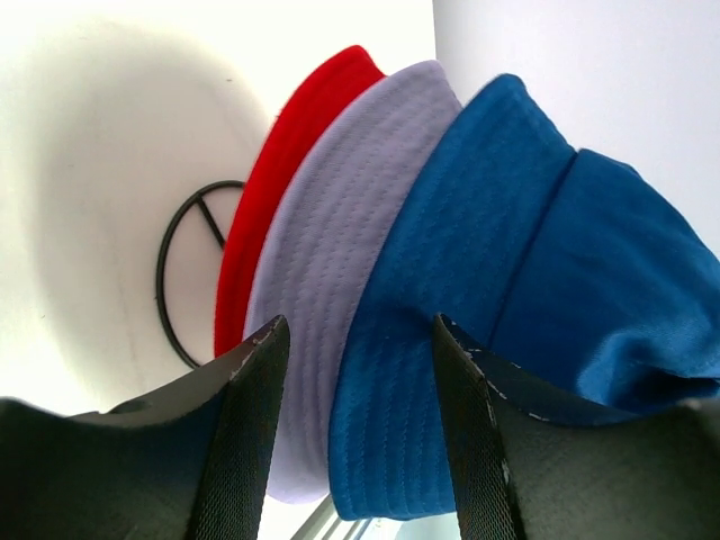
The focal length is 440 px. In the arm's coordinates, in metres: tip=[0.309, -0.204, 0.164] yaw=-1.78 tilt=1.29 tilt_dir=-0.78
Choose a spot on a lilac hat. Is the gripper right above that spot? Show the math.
Lilac hat: pixel (338, 270)
Where the gripper would land: (350, 325)
Gap right in the picture ≈ 0.005 m, after correcting for the viewing angle (in raw pixels, the point is left of the landing spot)
Gap up in the picture ≈ 0.019 m
Picture right, in the arm's axes = (cos(yaw), sin(yaw)) = (cos(-1.78), sin(-1.78)) = (-0.208, -0.978)
Picture up, in the arm's axes = (-sin(yaw), cos(yaw)) = (0.978, -0.208)
Move = gap right * picture right + gap up * picture up = 0.005 * (-0.208, -0.978) + 0.019 * (0.978, -0.208) = (0.018, -0.009) m
Target = tip + move = (0.309, -0.204) + (0.018, -0.009) = (0.327, -0.213) m
Distance to move = sqrt(0.018^2 + (-0.009)^2) = 0.02012 m
Lined up (within 0.02 m)? 0.02012 >= 0.02, so no
